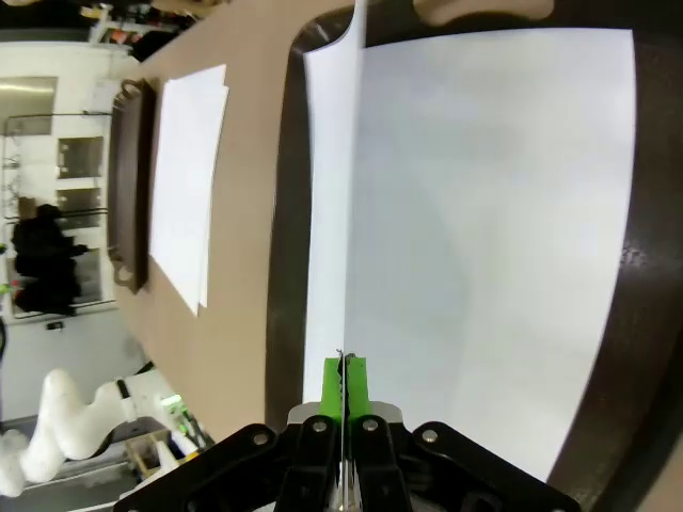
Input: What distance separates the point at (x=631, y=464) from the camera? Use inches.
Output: About 5 inches.
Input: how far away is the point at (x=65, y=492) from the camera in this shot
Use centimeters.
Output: About 281 centimeters.
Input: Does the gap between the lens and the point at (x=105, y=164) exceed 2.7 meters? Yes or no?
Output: Yes.
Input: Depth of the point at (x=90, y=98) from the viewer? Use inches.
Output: About 122 inches.
